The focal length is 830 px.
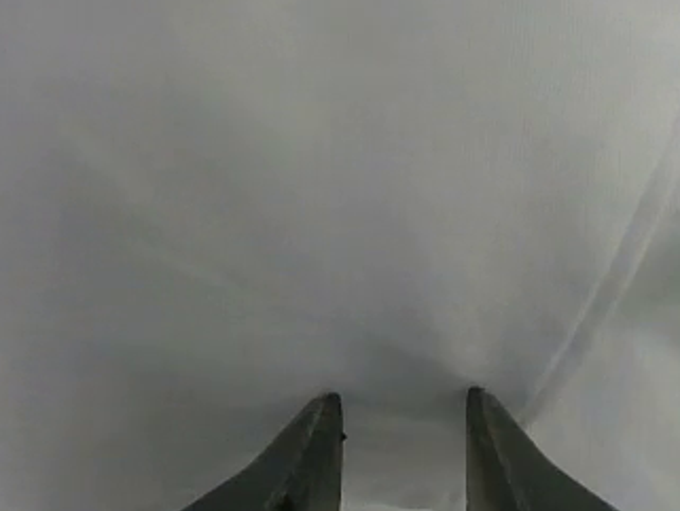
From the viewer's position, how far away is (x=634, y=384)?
0.15m

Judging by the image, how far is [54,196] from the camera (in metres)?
0.14

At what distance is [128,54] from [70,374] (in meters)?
0.06

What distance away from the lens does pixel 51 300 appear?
14.8cm

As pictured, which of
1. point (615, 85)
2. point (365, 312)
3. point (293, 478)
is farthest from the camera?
point (365, 312)

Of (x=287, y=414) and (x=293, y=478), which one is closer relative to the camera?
(x=293, y=478)

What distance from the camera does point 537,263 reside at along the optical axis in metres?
0.14

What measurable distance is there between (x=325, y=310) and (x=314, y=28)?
0.05 m

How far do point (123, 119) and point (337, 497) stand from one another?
68 mm

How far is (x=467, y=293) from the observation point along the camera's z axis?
0.14 metres

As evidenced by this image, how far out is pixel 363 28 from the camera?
0.12 meters

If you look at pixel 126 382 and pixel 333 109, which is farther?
pixel 126 382

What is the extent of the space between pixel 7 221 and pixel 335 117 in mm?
58

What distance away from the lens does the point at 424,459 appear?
0.516 feet

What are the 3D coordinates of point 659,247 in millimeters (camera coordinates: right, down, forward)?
(54, -1, 136)

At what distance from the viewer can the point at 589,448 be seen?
0.16 m

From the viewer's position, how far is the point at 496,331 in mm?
146

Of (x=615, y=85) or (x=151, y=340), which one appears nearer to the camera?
(x=615, y=85)

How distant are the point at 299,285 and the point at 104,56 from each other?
48 millimetres

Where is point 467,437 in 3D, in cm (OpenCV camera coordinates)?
(2.3, 3.3, 14.7)

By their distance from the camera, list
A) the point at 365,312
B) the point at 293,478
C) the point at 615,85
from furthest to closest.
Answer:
the point at 365,312, the point at 615,85, the point at 293,478

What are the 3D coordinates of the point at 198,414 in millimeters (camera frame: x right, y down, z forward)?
(-26, 29, 154)

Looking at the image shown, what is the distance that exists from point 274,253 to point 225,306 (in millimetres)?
14
